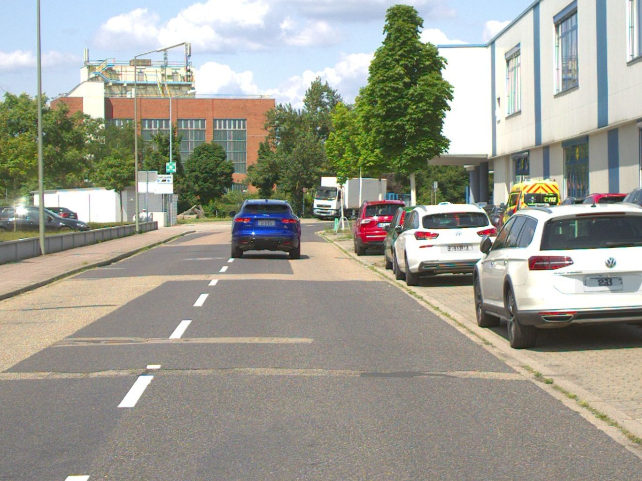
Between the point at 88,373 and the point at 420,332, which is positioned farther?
the point at 420,332

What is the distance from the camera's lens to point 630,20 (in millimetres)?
55291

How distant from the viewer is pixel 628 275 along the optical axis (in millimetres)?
16295

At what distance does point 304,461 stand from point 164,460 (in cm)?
82

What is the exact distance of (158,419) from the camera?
36.8 ft

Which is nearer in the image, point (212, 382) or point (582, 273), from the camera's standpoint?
point (212, 382)

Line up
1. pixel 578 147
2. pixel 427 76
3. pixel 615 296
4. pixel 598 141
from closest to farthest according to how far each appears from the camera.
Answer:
1. pixel 615 296
2. pixel 427 76
3. pixel 598 141
4. pixel 578 147

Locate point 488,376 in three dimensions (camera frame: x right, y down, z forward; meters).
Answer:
(1.47, 1.19, 14.20)

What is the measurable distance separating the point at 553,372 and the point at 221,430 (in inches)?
197

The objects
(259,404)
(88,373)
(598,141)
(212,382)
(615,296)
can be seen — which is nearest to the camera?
(259,404)

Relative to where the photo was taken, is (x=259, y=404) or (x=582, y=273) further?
(x=582, y=273)

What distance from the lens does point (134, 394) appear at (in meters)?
12.4

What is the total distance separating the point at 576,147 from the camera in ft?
227

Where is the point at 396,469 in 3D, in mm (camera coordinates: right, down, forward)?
(425, 1286, 9114)

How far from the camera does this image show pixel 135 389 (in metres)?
13.0

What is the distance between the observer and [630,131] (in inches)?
2258

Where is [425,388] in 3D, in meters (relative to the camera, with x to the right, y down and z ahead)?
(0.86, 1.21, 13.27)

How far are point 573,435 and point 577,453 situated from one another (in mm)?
602

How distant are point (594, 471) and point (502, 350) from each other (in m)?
7.88

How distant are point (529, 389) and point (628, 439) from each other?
2585mm

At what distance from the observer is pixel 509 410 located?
1180cm

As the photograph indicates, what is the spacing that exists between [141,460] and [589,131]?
56045 mm

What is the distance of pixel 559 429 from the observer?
11022mm
